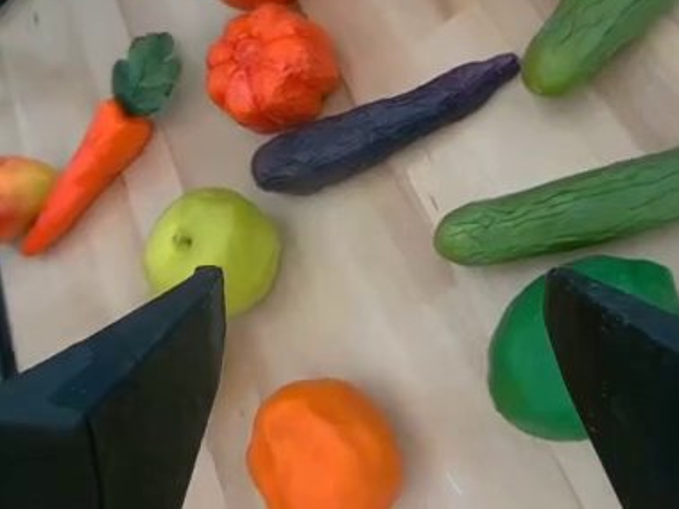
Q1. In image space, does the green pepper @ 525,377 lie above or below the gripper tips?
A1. Below.

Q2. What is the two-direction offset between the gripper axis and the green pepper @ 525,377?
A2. 2.6 inches right, 3.9 inches down.

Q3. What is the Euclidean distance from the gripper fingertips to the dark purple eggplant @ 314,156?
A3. Approx. 9.1 inches.

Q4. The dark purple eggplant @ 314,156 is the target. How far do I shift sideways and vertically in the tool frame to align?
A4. 1.0 inches left, 1.7 inches down.

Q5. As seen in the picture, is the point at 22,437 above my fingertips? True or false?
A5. False.

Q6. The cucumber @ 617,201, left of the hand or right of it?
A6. Right.

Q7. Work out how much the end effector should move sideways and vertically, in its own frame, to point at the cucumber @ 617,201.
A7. 4.4 inches right, 1.5 inches down.

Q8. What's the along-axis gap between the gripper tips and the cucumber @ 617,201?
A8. Approx. 5.6 inches.

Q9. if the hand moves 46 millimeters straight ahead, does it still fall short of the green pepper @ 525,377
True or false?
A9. True.

